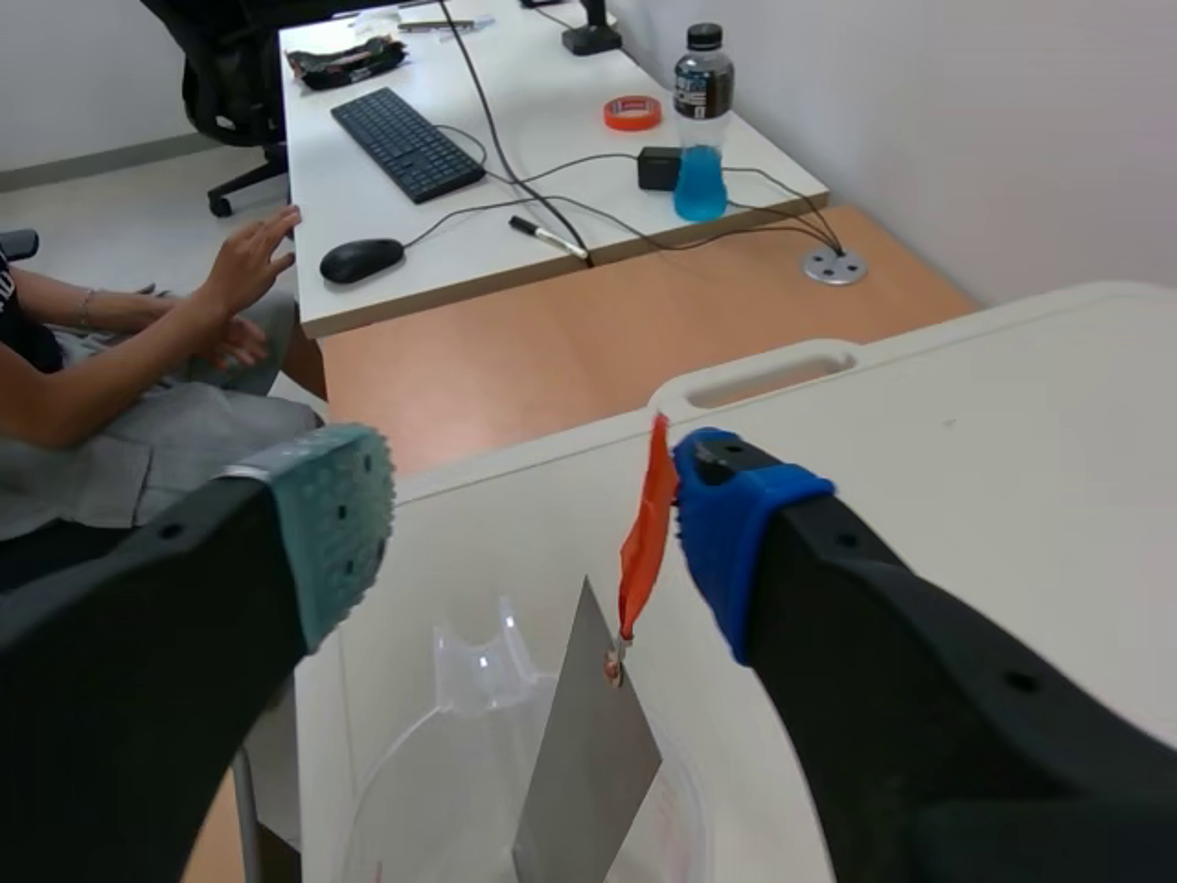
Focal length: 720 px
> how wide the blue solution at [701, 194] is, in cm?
Roughly 5.8 cm
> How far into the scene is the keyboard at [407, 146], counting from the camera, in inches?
Roughly 43.4 in
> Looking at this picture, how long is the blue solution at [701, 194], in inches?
Roughly 3.6 in
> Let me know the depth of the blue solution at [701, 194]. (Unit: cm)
Roughly 90.7 cm
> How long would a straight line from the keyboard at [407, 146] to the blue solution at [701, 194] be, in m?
Roughly 0.487 m
